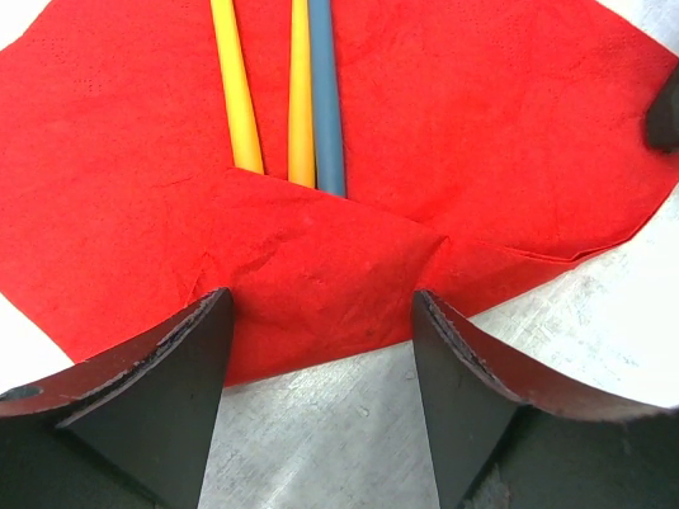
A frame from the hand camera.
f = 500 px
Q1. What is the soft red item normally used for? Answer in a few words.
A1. Wiping hands and mouth

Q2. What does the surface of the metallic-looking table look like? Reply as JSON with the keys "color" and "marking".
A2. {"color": "silver-grey", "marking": "fine scratches"}

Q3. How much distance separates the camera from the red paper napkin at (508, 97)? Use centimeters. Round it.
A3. 16 cm.

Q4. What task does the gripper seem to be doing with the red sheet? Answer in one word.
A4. Folding

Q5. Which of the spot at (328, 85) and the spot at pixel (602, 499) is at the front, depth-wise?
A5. The spot at pixel (602, 499).

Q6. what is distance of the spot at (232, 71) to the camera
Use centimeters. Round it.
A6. 16 cm.

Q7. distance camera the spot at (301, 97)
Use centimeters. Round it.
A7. 16 cm.

